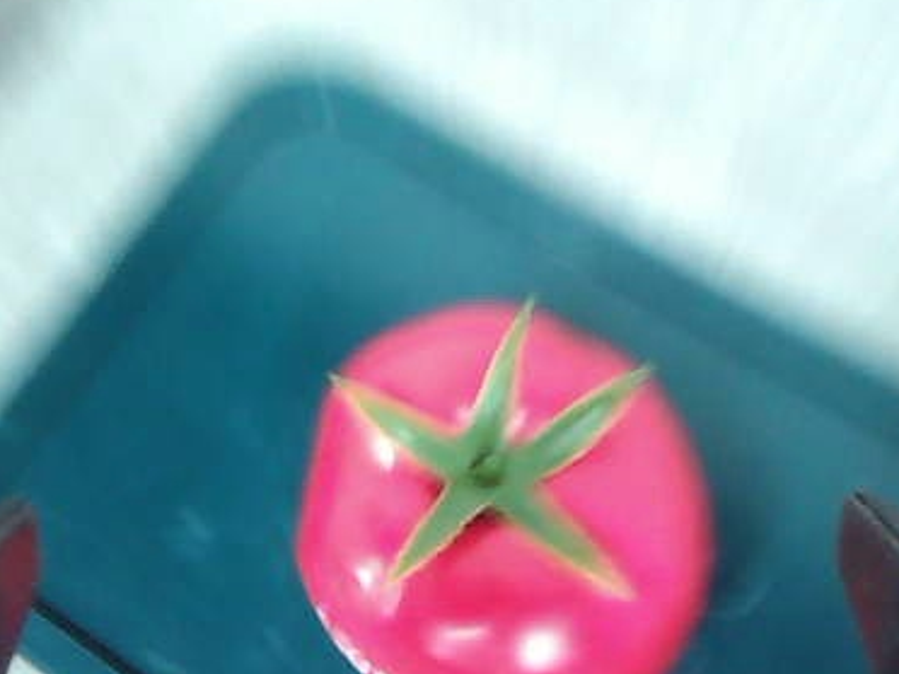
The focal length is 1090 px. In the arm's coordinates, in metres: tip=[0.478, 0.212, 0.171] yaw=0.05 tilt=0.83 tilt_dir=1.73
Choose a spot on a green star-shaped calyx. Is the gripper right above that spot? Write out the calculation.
Green star-shaped calyx: at (491, 460)
Going straight down, the gripper lands at: (487, 620)
Error right in the image ≈ 0.001 m
Error up in the image ≈ 0.025 m
Image right, in the arm's axes = (cos(yaw), sin(yaw)) = (cos(0.05), sin(0.05)) = (0.999, 0.050)
Image up, in the arm's axes = (-sin(yaw), cos(yaw)) = (-0.050, 0.999)
Move = error right × image right + error up × image up = 0.001 × (0.999, 0.050) + 0.025 × (-0.050, 0.999) = (0.000, 0.025) m
Target = tip + move = (0.478, 0.212) + (0.000, 0.025) = (0.478, 0.237) m
Distance to move = √(0.000² + 0.025²) = 0.025 m
Lined up (within 0.02 m)? 0.025 ≥ 0.02, so no
